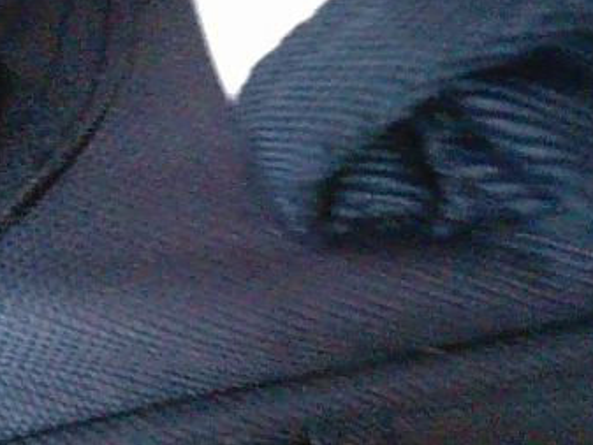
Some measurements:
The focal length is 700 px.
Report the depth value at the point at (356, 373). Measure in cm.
7.0 centimetres
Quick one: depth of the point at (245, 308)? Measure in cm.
6.9 centimetres
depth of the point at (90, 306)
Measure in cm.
6.8 centimetres
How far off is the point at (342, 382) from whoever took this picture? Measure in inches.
2.7 inches
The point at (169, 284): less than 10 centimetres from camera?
Yes
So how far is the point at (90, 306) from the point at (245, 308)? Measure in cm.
1.6 centimetres
